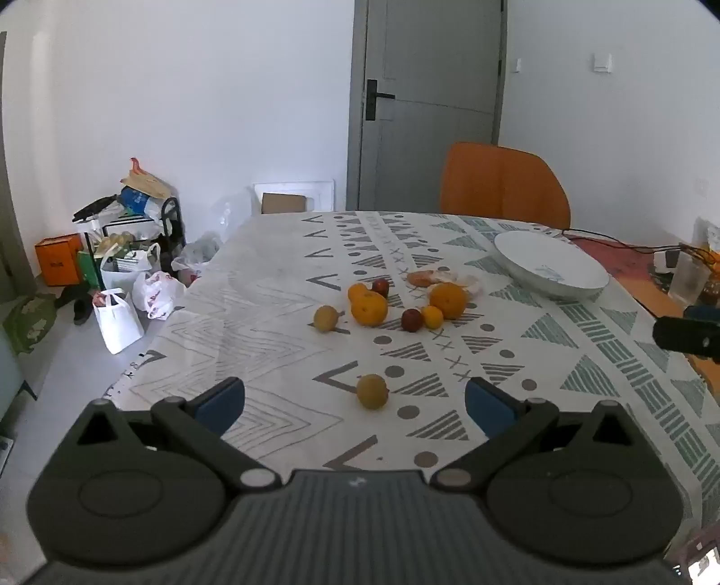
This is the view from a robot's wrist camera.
need width of the small orange fruit at (448, 297)
[1] 44 mm [2] 84 mm
1

Can I get the width of the brownish fruit at (371, 390)?
[1] 26 mm [2] 46 mm
1

What's the depth of the yellowish fruit at (326, 317) in this frame?
[1] 351 mm [2] 720 mm [3] 1477 mm [4] 171 mm
1

Along the viewing direction, how far away is the brownish fruit at (371, 390)?
[1] 264 mm [2] 502 mm
1

